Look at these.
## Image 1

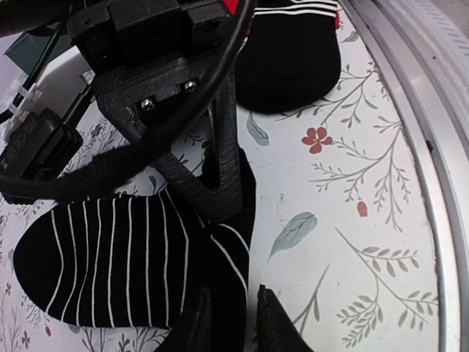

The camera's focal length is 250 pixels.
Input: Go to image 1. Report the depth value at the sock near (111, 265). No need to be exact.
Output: ~5 in
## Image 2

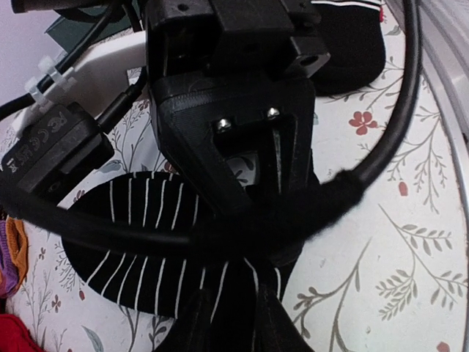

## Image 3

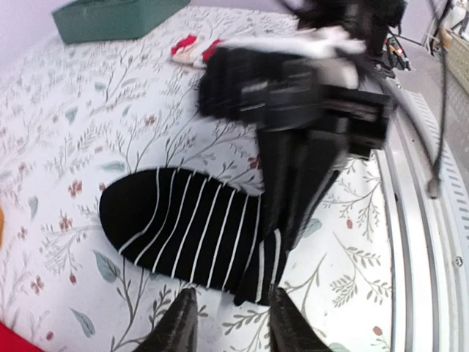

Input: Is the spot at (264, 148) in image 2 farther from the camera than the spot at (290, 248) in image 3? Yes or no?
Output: No
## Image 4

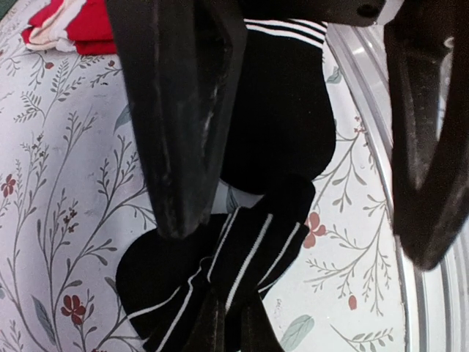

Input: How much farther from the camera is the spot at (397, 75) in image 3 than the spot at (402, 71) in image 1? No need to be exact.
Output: 8 in
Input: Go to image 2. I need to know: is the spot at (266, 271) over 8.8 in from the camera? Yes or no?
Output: No
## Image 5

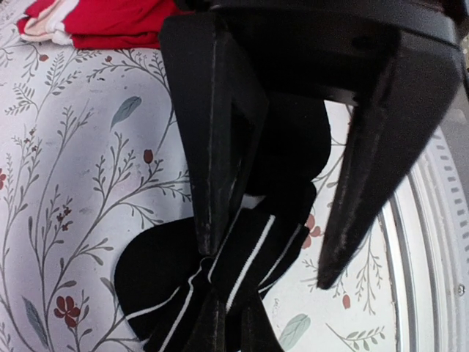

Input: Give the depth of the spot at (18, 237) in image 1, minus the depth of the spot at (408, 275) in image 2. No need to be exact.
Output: 3 in
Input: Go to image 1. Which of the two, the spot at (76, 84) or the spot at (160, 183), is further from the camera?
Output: The spot at (160, 183)
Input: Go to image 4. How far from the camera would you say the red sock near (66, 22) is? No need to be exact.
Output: ~6 in
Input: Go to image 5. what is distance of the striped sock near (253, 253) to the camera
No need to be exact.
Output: ~3 in
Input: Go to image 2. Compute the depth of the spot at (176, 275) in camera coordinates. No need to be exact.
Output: ~5 in
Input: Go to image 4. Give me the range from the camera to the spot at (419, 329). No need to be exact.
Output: ~4 in
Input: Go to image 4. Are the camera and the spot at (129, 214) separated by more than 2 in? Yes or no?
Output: Yes
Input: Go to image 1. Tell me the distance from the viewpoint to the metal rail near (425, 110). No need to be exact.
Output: ~5 in
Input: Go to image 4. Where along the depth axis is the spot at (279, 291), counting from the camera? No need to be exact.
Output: ~4 in
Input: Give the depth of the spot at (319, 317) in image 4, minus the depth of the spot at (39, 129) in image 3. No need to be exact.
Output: -5 in
